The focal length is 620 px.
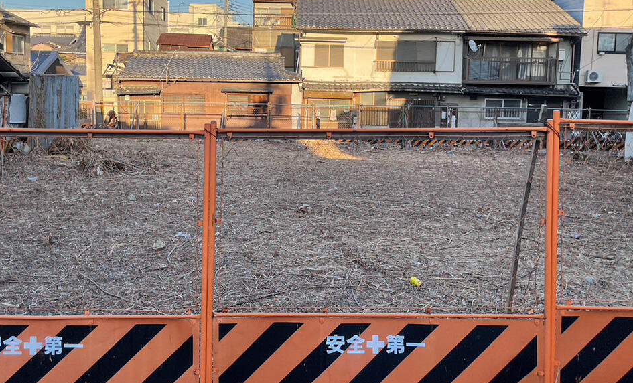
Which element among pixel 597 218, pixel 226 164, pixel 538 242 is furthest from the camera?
pixel 226 164

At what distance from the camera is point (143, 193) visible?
31.5ft

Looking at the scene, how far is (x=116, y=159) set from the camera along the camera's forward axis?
1220 centimetres

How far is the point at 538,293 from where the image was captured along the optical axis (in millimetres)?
5235

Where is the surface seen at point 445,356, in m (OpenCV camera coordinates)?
(0.62, 0.80, 3.03)

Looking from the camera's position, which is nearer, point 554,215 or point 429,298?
point 554,215

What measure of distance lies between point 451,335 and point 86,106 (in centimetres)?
2952

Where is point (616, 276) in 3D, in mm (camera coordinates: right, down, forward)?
(2773, 786, 5874)

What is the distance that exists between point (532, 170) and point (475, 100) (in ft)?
86.2

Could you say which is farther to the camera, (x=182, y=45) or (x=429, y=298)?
(x=182, y=45)

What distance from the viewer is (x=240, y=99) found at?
93.1ft

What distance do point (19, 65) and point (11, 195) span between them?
67.9ft

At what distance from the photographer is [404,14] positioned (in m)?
29.4

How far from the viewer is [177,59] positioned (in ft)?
99.6

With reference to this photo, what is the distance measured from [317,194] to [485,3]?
78.8ft

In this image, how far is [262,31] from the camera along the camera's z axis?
4189 cm

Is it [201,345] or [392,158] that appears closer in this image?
[201,345]

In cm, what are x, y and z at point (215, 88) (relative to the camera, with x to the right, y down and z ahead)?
(-465, -472, 2818)

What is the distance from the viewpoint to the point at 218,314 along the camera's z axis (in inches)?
117

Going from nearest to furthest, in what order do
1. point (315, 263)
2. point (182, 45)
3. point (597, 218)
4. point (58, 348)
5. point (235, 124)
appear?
point (58, 348) < point (315, 263) < point (597, 218) < point (235, 124) < point (182, 45)

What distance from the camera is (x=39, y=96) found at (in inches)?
579

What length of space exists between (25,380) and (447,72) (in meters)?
27.3

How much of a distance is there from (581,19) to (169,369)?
98.5 feet
